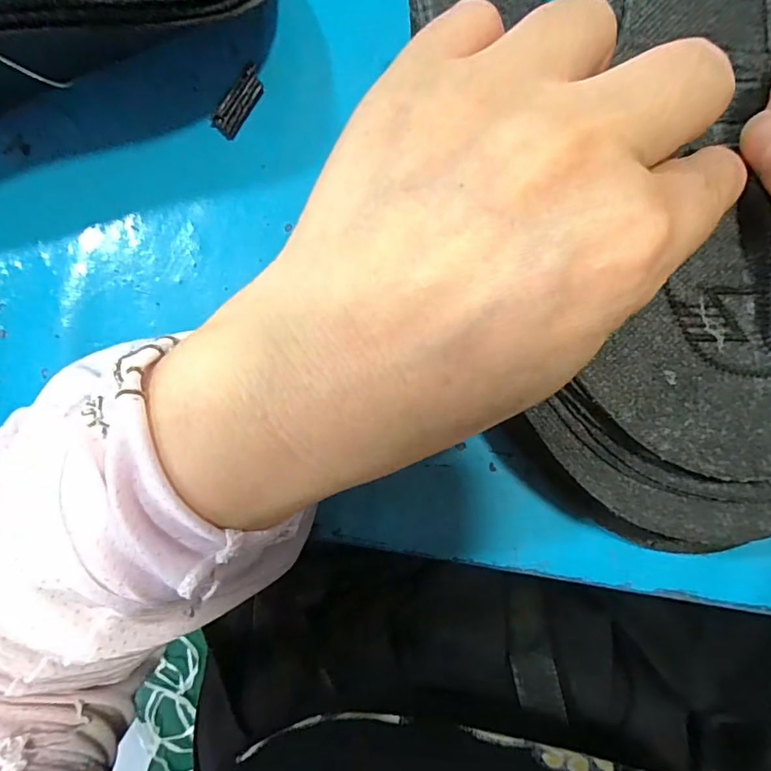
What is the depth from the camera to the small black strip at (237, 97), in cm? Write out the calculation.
Edge pixels: (256, 69), (217, 131)
Physical size parallel to the image plane ≈ 3.1 cm
Size in the image = sqrt((256 - 217)^2 + (131 - 69)^2) = 73 px
Focal length ≈ 510 px
Distance = focal length * physical size / size in the image = 510 * 3.1 / 73 = 21.7 cm
